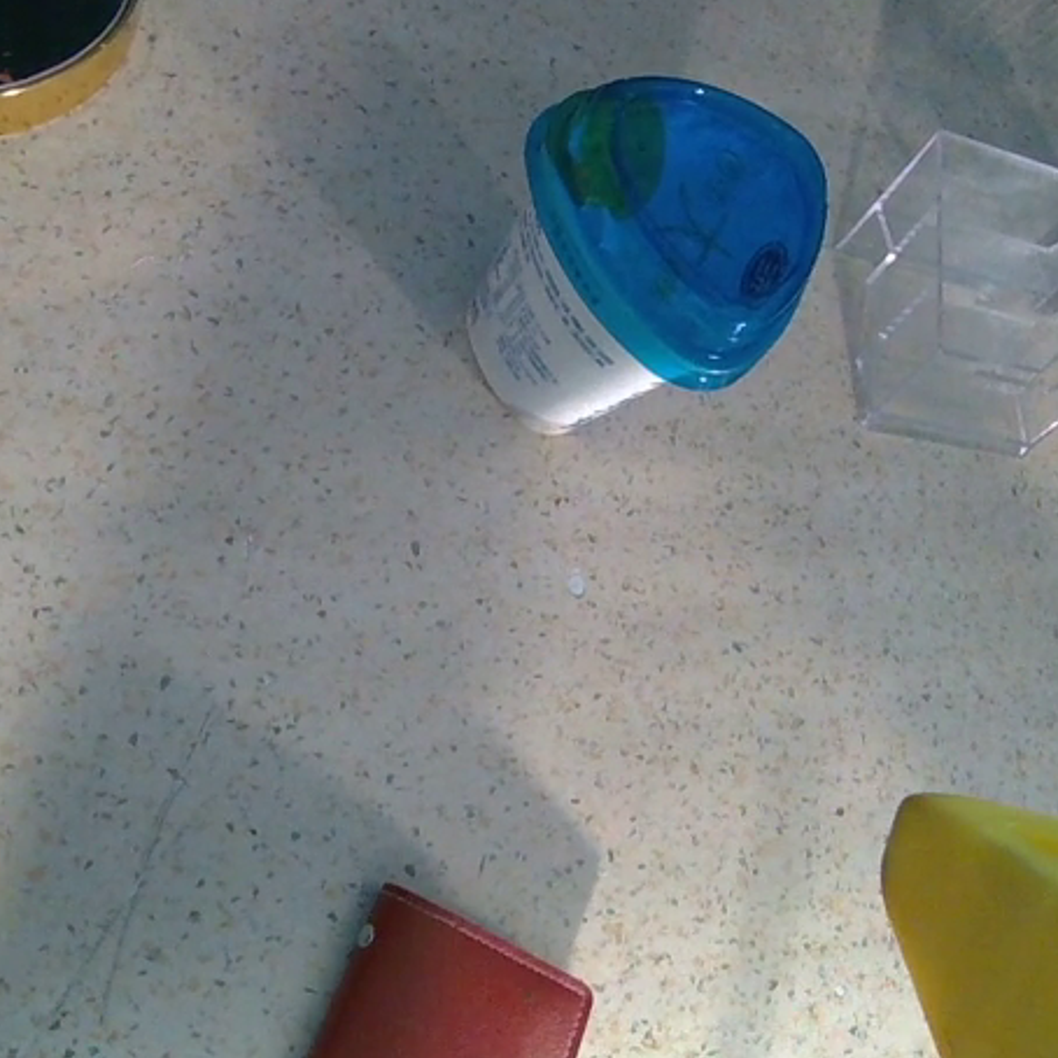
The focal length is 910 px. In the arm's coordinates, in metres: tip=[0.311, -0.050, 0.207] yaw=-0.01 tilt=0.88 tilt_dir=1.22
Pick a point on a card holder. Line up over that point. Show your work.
Card holder: at (453, 1000)
Where the gripper would land: (186, 829)
Error right in the image ≈ 0.077 m
Error up in the image ≈ -0.046 m
Image right, in the arm's axes = (cos(yaw), sin(yaw)) = (cos(-0.01), sin(-0.01)) = (1.000, -0.010)
Image up, in the arm's axes = (-sin(yaw), cos(yaw)) = (0.010, 1.000)
Move = error right × image right + error up × image up = 0.077 × (1.000, -0.010) + (-0.046) × (0.010, 1.000) = (0.077, -0.047) m
Target = tip + move = (0.311, -0.050) + (0.077, -0.047) = (0.388, -0.097) m
Length of the move = √(0.077² + (-0.047)²) = 0.090 m
Lined up already (within 0.02 m)? 0.090 ≥ 0.02, so no
